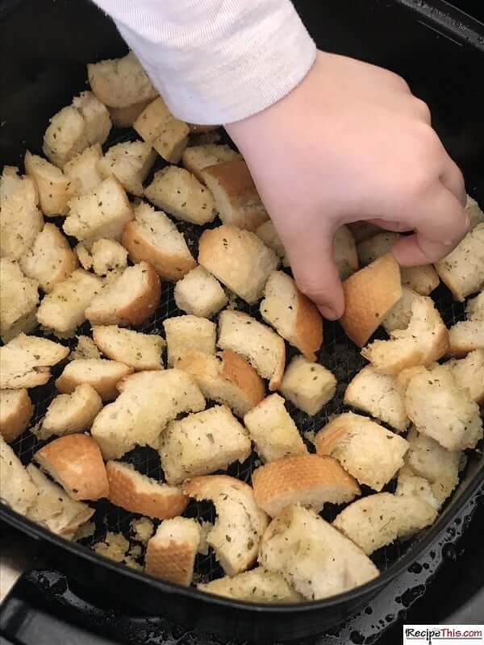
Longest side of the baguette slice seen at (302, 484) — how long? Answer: ~3.4 cm
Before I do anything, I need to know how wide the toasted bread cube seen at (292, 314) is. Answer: ~1.7 cm
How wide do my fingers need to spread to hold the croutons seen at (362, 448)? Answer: ~1.9 cm
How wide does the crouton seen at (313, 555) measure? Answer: ~2.4 cm
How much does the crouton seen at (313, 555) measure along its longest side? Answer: ~3.7 cm
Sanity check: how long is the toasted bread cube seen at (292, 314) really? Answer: ~3.4 cm
